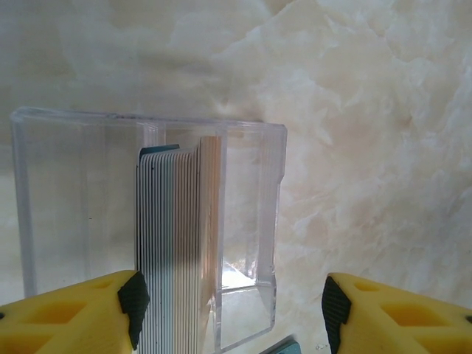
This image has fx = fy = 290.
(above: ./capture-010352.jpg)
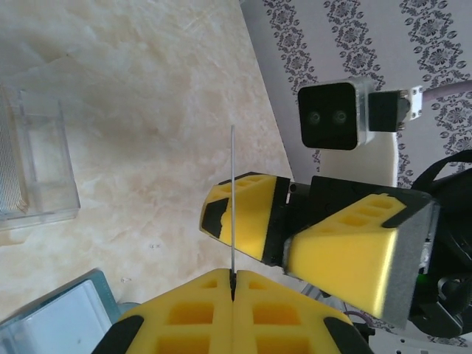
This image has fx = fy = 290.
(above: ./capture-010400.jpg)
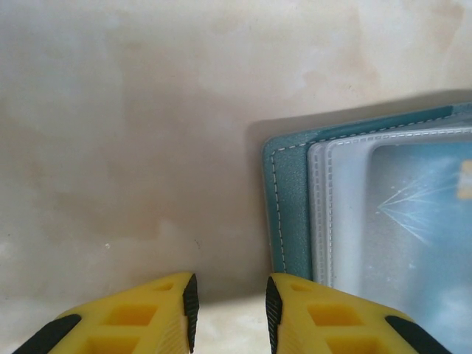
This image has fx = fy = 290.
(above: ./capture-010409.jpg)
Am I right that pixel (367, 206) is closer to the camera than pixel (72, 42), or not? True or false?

false

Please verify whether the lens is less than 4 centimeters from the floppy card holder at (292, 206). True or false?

false

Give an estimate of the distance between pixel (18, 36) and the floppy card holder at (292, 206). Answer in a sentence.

The Euclidean distance from pixel (18, 36) to the floppy card holder at (292, 206) measures 8.1 centimeters.

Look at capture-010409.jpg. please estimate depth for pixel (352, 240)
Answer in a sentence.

Pixel (352, 240) sits 9.1 centimeters from the camera.

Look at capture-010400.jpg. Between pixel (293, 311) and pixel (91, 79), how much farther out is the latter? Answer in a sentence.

Measured from the camera, pixel (91, 79) sits behind pixel (293, 311) by 26.7 centimeters.

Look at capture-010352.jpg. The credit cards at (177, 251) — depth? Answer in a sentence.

The estimated depth of the credit cards at (177, 251) from the camera is 9.4 centimeters.

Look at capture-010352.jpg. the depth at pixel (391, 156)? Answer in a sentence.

The estimated depth of pixel (391, 156) from the camera is 23.0 centimeters.

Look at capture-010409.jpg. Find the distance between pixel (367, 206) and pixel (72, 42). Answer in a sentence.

In the real scene, pixel (367, 206) and pixel (72, 42) are separated by 9.1 centimeters, point to point.

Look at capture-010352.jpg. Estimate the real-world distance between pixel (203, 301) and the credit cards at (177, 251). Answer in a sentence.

The Euclidean distance from pixel (203, 301) to the credit cards at (177, 251) measures 2.4 centimeters.

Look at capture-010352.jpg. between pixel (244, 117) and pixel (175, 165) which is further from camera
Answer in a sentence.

For pixel (244, 117) versus pixel (175, 165), the deeper object is pixel (244, 117).

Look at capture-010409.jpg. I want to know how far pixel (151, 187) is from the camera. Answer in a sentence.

Along the camera's viewing axis, pixel (151, 187) is 8.1 centimeters out.

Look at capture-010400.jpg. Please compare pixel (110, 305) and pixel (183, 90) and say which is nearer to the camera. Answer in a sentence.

Comparing pixel (110, 305) and pixel (183, 90), the smaller distance from the camera belongs to pixel (110, 305).

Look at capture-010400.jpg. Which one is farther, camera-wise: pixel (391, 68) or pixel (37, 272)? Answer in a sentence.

Between pixel (37, 272) and pixel (391, 68), the one that lies farther from the camera is pixel (391, 68).

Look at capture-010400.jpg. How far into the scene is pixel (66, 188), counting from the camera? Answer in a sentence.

Measured from the camera, pixel (66, 188) is 28.6 centimeters away.

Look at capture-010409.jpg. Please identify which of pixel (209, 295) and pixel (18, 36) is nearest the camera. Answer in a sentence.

Between pixel (209, 295) and pixel (18, 36), the one more in the foreground is pixel (18, 36).

